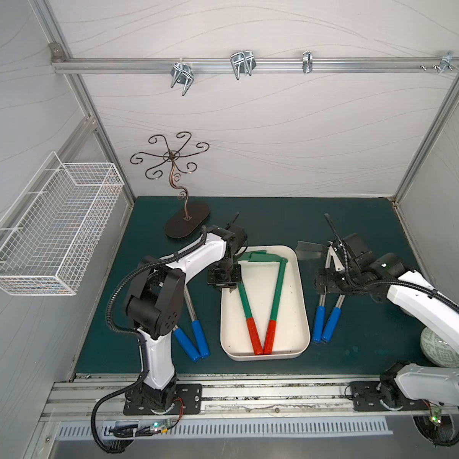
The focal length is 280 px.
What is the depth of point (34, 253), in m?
0.674
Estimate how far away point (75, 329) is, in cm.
86.8
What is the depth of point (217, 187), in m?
1.239
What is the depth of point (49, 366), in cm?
76.4
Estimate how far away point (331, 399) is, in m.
0.767
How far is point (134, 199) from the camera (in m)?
1.242
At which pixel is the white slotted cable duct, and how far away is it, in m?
(75, 431), 0.710 m
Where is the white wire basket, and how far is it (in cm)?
(48, 239), 70.5 cm
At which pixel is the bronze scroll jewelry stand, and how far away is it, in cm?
(171, 160), 92.8 cm
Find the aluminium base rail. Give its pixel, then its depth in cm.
(67, 400), 76.6 cm
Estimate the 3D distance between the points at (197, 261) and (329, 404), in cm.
53.7
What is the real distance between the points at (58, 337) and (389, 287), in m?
0.884
